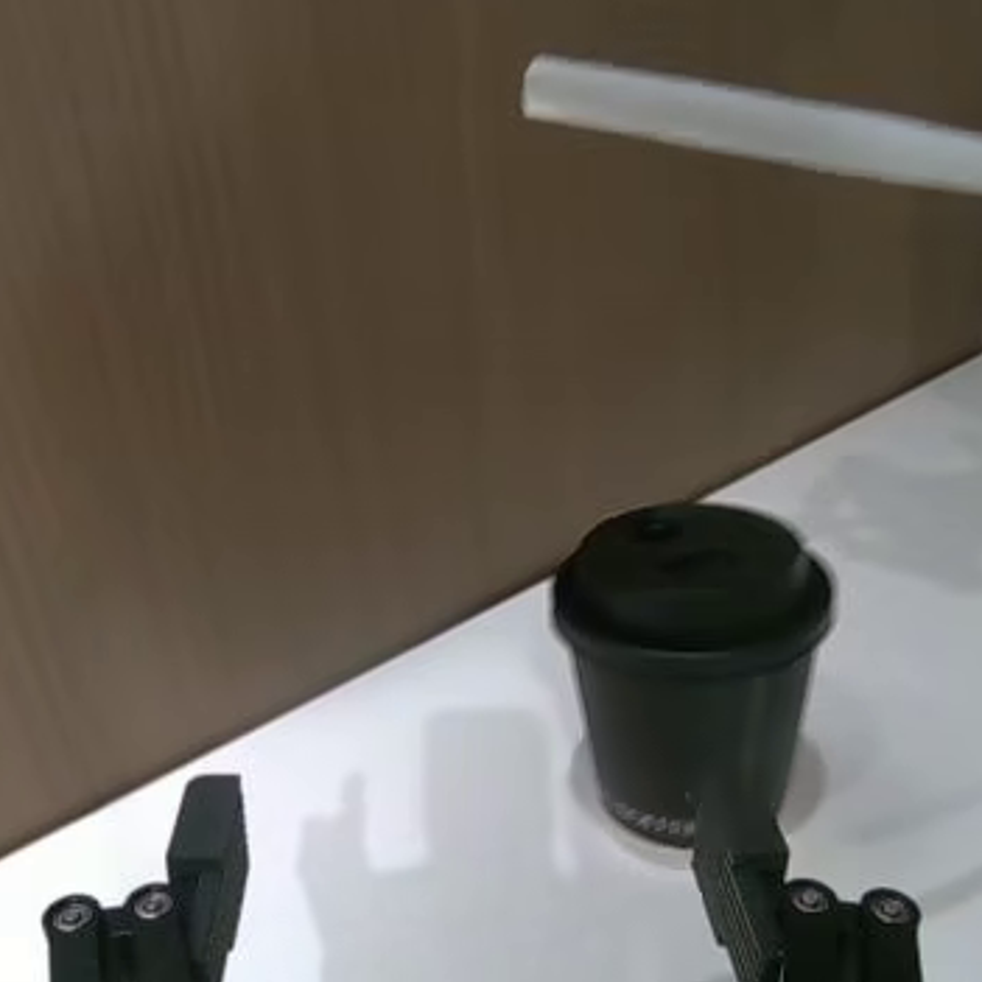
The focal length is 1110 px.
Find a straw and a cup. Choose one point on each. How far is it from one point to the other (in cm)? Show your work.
Straw: at (854, 149), depth ≈ 17.1 cm
Cup: at (692, 681), depth ≈ 31.4 cm
Offset in the image plane ≈ 9.6 cm
Depth offset = 31.4 - 17.1 = 14.3 cm
Total distance = √(offset in the image plane² + depth offset²) = √(9.6² + 14.3²) = 17.2 cm
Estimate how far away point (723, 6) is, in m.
0.517
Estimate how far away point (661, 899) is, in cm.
34.5
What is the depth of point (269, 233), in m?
0.411
